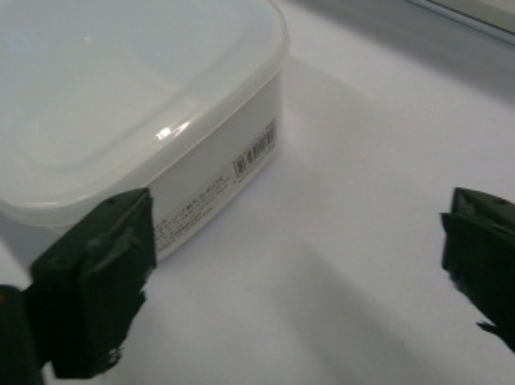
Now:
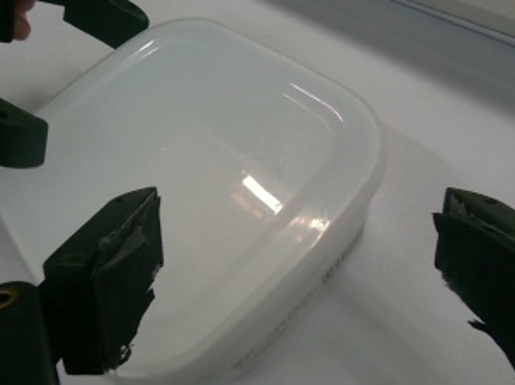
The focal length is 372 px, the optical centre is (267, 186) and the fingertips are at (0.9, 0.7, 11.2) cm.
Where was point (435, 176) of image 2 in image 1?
[356, 108]
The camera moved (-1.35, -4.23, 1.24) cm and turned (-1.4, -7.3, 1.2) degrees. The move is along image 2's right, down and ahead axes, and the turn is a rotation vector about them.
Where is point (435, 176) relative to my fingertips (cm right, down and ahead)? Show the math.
Match in image 1: (356, 108)
Lens distortion: small
With the camera's turn undone = (356, 108) rotated by (1.4, 7.3, -1.2) degrees = (407, 93)
Shift in y = 93 − 176 = -83 px
Pixels from centre = 93 − 186 = -93 px
Depth = (focal length × move down − pixels from centre × move ahead) ÷ shift = (372 × (-4.23) − (-93) × 1.24) ÷ (-83) = (-1573.56 − (-115.32)) ÷ (-83) = -1458.24 ÷ (-83) = 17.6 cm
Right of the camera = (x − centre x) × depth ÷ focal length = (435 − 267) × 17.6 ÷ 372 = 7.9 cm
Down from the camera = (y − centre y) × depth ÷ focal length = (176 − 186) × 17.6 ÷ 372 = -0.5 cm
From the fingertips = (right, down, depth) − fingertips = (7.9, -0.5, 17.6) − (0.9, 0.7, 11.2) = (7.0, -1.2, 6.4) cm
Would the fingertips close on that exact spot? no
